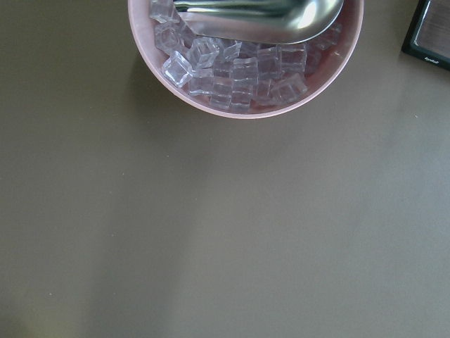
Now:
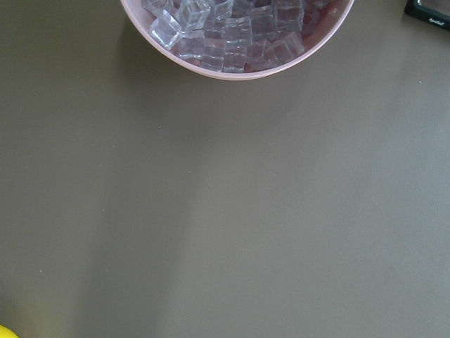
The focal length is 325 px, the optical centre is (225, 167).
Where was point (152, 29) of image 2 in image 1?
[165, 69]
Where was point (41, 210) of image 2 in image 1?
[52, 235]
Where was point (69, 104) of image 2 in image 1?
[81, 133]
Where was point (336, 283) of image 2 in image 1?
[336, 309]
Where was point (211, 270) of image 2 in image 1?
[216, 294]
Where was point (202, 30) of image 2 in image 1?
[211, 69]
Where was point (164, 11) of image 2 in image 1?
[175, 52]
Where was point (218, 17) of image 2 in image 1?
[226, 57]
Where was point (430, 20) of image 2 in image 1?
[426, 58]
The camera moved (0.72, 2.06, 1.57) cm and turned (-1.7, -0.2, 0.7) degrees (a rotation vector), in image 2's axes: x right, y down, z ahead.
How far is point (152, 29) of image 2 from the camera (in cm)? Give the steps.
Same point in image 1: (165, 69)
Lens distortion: small
Corrected for the turn = (165, 69) rotated by (1.7, 0.2, -0.7) degrees = (164, 59)
Disparity in y = 59 - 29 = 30 px
Pixels from centre = 59 - 167 = -108 px
Depth = (focal length * move down - pixels from centre * move ahead) / disparity = (325 * 2.06 - (-108) * 1.57) / 30 = (669.5 - (-169.56)) / 30 = 839.06 / 30 = 28.0 cm
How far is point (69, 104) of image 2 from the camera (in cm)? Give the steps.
Same point in image 1: (81, 133)
Lens distortion: small
Corrected for the turn = (81, 133) rotated by (1.7, 0.2, -0.7) degrees = (81, 125)
Disparity in y = 125 - 104 = 21 px
Pixels from centre = 125 - 167 = -42 px
Depth = (focal length * move down - pixels from centre * move ahead) / disparity = (325 * 2.06 - (-42) * 1.57) / 21 = (669.5 - (-65.94)) / 21 = 735.44 / 21 = 35.0 cm
